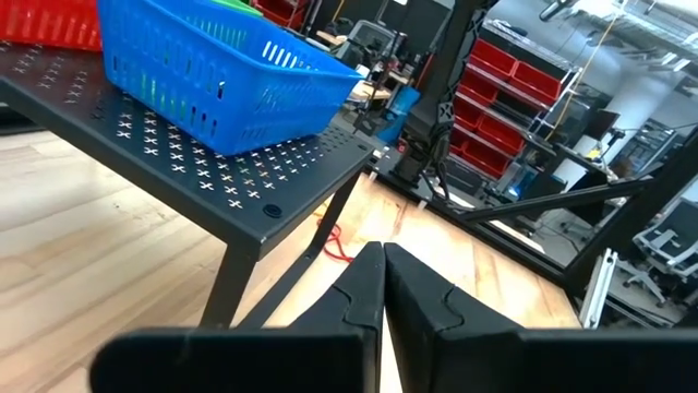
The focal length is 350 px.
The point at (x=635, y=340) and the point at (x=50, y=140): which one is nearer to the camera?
The point at (x=635, y=340) is closer.
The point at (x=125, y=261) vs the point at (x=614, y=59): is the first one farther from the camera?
No
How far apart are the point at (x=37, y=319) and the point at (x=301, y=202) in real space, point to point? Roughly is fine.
roughly 0.18 m
